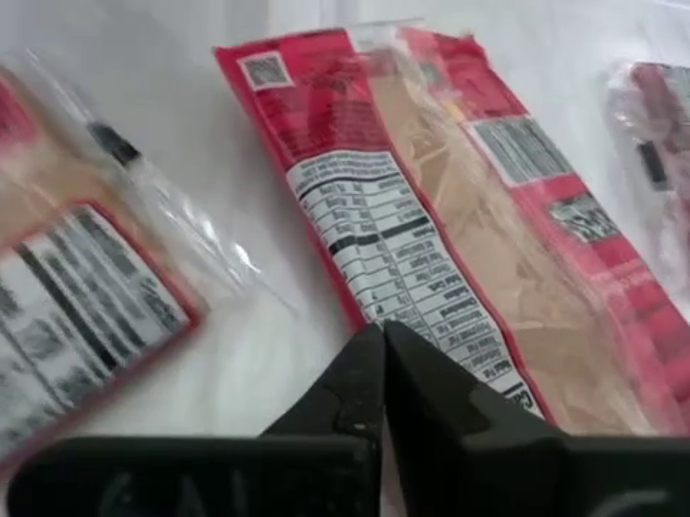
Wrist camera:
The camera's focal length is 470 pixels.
Prompt: How far off is the print-side-up bag at 447,229 from whoever took this picture?
Response: ~12.7 centimeters

Prompt: How far off is point 22,40 from whoever took this picture?
Response: ~14.5 centimeters

Prompt: How far off is point 467,445 from whoever took this picture?
Response: ~5.6 centimeters

Prompt: How far off is point 516,428 from whoever took this picture?
Response: ~6.0 centimeters

Prompt: How far off is point 535,66 from whoever took this picture?
Response: ~19.5 centimeters

Prompt: How far off is point 167,173 from whoever took this picture?
Response: ~13.4 centimeters

